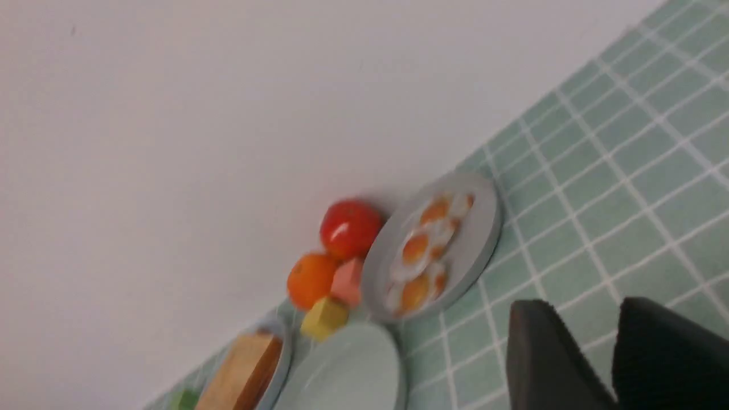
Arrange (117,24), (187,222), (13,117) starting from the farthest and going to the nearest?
(187,222) → (13,117) → (117,24)

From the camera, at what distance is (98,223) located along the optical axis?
2.187 feet

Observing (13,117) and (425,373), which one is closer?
(425,373)

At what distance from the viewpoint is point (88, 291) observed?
2.419ft

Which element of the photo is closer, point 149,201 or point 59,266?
point 149,201

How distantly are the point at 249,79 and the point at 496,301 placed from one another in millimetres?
345

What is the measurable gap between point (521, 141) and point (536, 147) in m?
0.030

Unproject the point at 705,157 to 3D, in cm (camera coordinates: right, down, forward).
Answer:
(23.0, -4.0, 36.2)

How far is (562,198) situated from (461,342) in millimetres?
153

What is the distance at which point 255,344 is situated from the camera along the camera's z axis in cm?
68.3

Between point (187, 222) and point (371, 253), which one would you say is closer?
point (371, 253)

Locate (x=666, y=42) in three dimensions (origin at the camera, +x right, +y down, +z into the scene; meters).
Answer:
(0.263, -0.156, 0.469)

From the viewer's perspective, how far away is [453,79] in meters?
0.563

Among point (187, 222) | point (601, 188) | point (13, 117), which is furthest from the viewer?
point (187, 222)

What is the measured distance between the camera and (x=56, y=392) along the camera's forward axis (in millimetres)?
872

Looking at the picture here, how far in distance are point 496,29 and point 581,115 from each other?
4.93 inches

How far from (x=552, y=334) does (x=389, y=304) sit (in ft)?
1.493

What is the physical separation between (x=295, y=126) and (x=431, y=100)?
0.515 feet

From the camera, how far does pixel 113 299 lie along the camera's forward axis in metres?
0.748

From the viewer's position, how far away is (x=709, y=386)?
0.080 meters

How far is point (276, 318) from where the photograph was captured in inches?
28.56

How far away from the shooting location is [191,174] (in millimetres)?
627

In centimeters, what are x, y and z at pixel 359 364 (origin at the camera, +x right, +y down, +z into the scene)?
(-1.7, 15.3, 52.5)
